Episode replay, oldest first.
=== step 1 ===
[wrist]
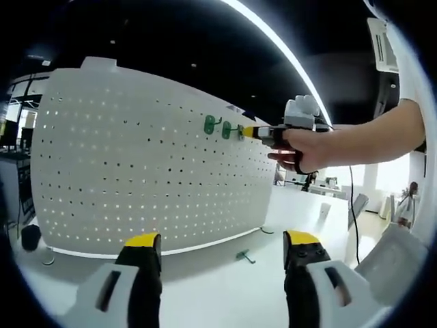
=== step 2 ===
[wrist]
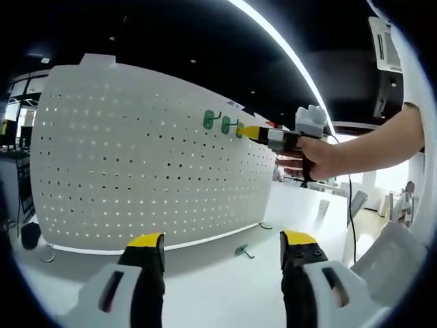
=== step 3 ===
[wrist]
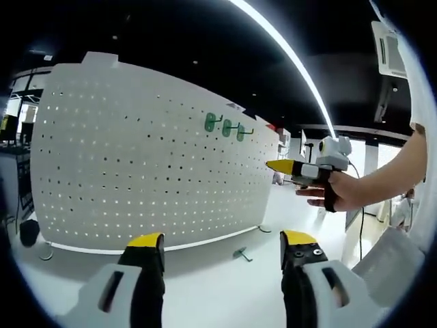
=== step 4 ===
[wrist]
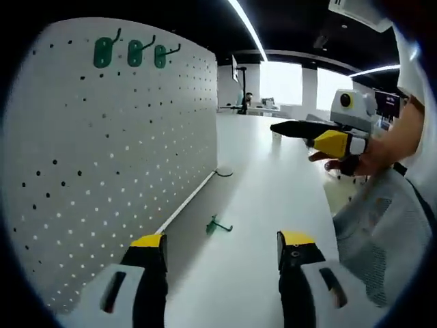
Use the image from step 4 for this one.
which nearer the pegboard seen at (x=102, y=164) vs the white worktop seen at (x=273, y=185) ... pegboard
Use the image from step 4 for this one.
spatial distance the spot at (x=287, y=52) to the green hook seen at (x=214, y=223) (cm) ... 533
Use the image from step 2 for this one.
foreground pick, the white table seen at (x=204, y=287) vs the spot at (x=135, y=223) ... white table seen at (x=204, y=287)
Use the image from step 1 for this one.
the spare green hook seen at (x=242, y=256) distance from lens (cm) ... 32
